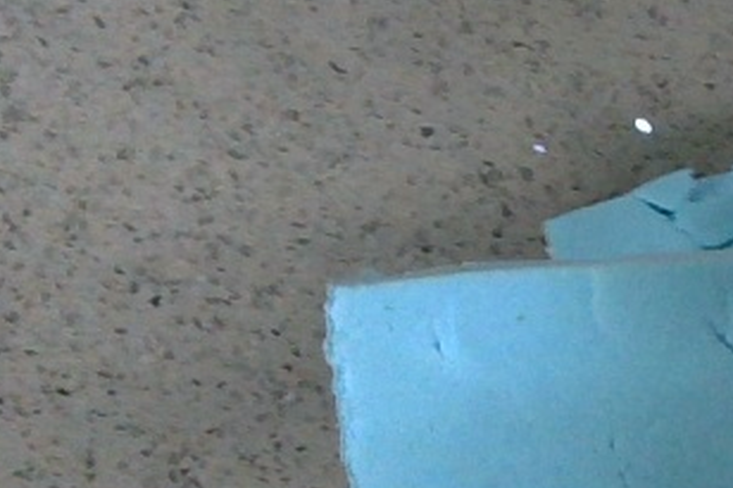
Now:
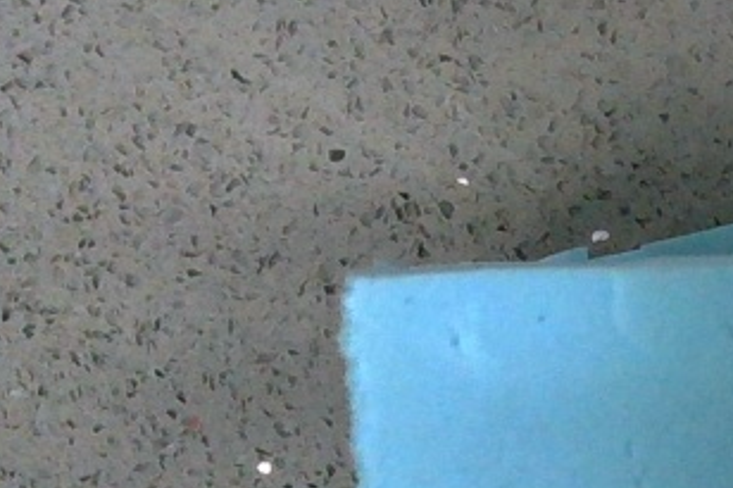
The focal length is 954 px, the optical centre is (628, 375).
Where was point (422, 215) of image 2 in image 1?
[507, 179]
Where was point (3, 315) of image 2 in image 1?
[138, 286]
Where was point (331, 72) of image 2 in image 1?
[420, 60]
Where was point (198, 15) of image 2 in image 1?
[300, 16]
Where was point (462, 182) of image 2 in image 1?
[539, 149]
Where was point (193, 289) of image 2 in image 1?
[308, 254]
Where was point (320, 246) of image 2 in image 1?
[418, 210]
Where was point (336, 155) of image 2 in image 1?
[429, 131]
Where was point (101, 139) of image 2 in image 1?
[219, 127]
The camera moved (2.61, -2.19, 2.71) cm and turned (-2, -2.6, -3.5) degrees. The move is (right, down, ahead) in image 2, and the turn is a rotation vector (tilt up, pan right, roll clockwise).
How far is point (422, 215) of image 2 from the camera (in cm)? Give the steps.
Same point in image 1: (507, 179)
Lens distortion: small
Corrected for the turn = (507, 179) rotated by (2, 2.6, 3.5) degrees = (563, 139)
Parallax in x = 563 − 422 = 141 px
Pixels from centre = 563 − 628 = -65 px
Depth = (focal length × move right − pixels from centre × move ahead) / parallax = (954 × 2.61 − (-65) × 2.71) / 141 = (2489.94 − (-176.15)) / 141 = 2666.09 / 141 = 18.9 cm
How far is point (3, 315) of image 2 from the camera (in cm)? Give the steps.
Same point in image 1: (138, 286)
Lens distortion: too large to triangulate
Estimated depth ≈ 18.7 cm
